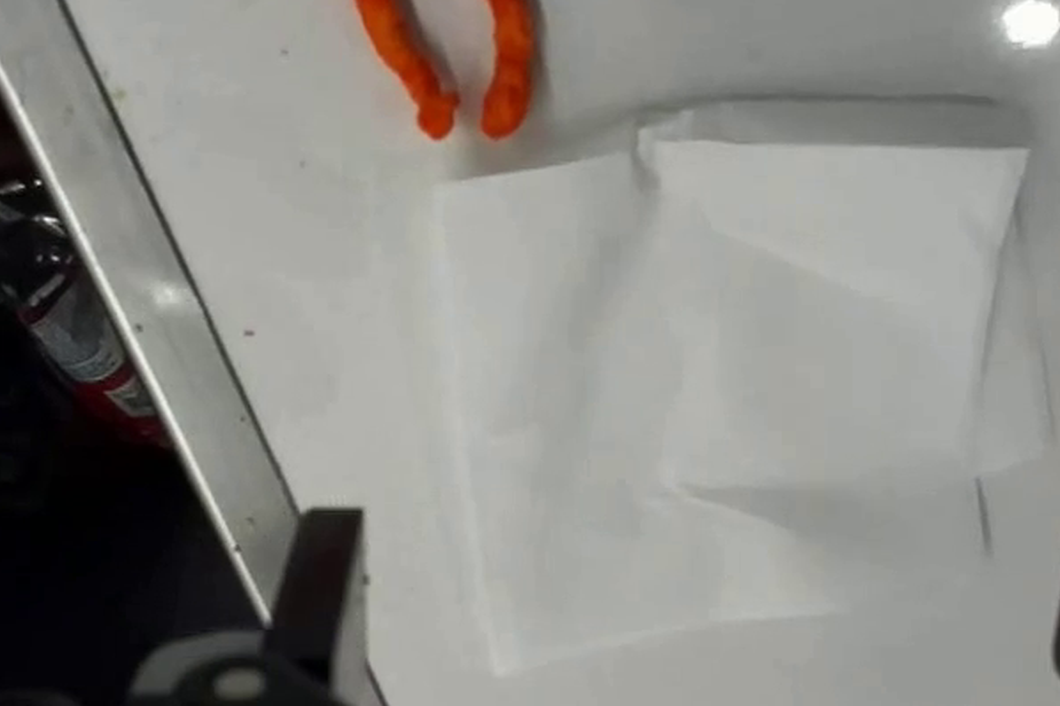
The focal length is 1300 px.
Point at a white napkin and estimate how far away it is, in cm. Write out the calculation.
Location: (727, 369)
Edges: (454, 416), (1027, 311)
Apparent size = √((1027 − 454)² + (416 − 311)²) = 583 px
Real size ≈ 13.1 cm
Depth = focal length × real size / apparent size = 1300 × 13.1 / 583 = 29.2 cm
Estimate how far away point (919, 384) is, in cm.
29.5
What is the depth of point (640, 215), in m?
0.270
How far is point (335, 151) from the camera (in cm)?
26.1
